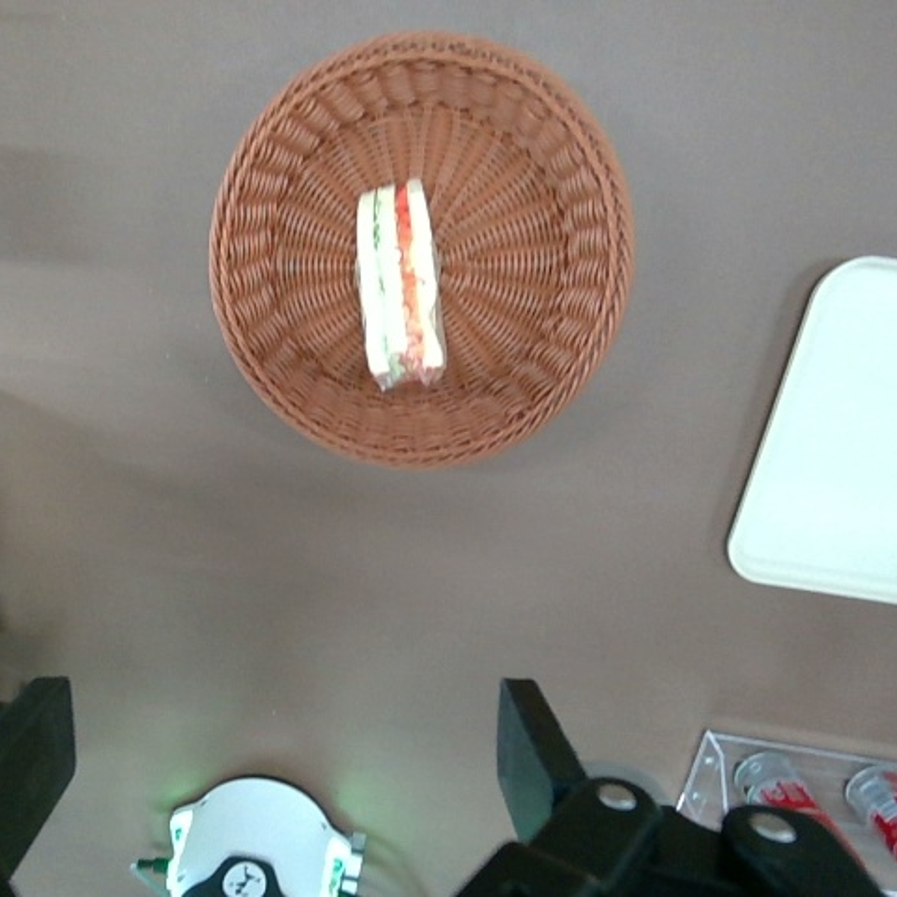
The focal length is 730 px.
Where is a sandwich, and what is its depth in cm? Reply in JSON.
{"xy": [400, 281], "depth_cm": 48.0}
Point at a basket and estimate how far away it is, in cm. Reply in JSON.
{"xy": [262, 281], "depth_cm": 54.8}
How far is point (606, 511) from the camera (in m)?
0.606
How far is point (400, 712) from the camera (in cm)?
69.1
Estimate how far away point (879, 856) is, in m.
0.661
